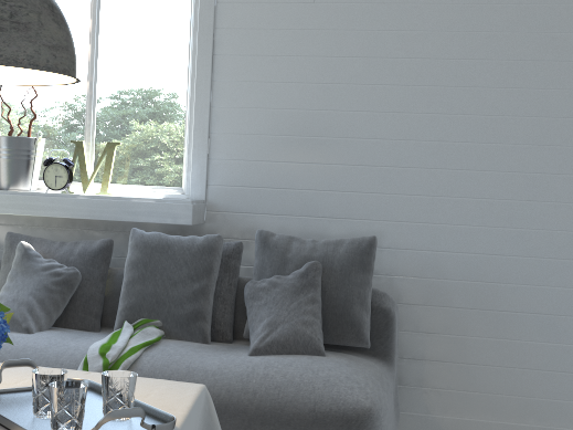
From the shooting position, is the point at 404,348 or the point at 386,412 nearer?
the point at 386,412

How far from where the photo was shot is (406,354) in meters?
5.41

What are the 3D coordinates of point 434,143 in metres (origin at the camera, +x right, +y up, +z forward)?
(0.80, 0.39, 5.35)

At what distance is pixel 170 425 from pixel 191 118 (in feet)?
10.9

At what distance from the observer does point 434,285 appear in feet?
17.6

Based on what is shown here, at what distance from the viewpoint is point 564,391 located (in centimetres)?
529

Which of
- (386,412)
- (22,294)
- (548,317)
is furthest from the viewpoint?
(548,317)

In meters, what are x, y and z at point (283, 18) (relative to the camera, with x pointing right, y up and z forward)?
(-0.02, 1.10, 5.46)

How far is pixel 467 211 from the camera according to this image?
534cm

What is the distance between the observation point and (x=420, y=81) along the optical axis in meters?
5.36

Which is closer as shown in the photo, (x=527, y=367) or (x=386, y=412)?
(x=386, y=412)

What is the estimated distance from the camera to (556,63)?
525 centimetres

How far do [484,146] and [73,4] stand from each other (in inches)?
98.9

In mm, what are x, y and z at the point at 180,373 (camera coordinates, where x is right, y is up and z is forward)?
(-469, -697, 4314)

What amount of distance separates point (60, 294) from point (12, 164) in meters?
0.93

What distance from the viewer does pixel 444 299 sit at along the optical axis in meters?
5.37

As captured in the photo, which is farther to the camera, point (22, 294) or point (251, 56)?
point (251, 56)

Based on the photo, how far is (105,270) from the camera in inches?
205

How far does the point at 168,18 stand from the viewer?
5.63m

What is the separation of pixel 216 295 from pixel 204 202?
28.1 inches

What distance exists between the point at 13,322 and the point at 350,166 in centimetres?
199

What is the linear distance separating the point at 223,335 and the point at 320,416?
1.04 m

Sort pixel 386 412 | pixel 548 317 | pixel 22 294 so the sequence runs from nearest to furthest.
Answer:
1. pixel 386 412
2. pixel 22 294
3. pixel 548 317
